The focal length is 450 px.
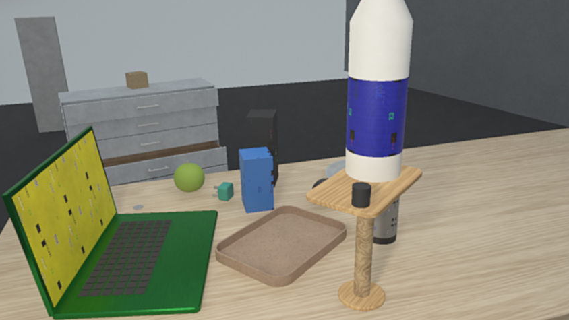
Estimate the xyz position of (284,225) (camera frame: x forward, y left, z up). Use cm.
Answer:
(99.7, -0.1, -14.4)

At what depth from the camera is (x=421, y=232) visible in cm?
96.5

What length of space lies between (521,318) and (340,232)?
37.2 cm

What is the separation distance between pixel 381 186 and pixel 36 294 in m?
0.619

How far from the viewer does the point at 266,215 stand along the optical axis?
3.299 feet

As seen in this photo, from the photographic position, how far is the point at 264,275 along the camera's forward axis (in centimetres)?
79.8

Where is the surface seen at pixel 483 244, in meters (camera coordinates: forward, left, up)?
(0.913, -0.402, -0.171)

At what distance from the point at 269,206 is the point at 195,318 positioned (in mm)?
389

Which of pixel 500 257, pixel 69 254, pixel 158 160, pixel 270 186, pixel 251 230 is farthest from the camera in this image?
pixel 158 160

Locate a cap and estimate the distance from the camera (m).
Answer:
(361, 195), 0.601 m

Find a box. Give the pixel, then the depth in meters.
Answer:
(257, 179), 1.036 meters

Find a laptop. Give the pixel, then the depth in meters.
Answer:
(105,243), 0.921 meters

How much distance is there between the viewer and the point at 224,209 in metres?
1.082

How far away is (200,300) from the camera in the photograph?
2.454 ft

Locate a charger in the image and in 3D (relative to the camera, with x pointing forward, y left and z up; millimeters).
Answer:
(224, 191), at (1106, 146, -78)

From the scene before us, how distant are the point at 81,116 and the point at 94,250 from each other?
5.619 feet

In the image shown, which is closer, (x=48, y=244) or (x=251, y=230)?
(x=48, y=244)

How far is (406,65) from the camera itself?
2.111 ft

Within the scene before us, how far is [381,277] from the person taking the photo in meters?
0.817

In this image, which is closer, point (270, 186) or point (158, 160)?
point (270, 186)

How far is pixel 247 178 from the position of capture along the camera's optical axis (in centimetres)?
103.0
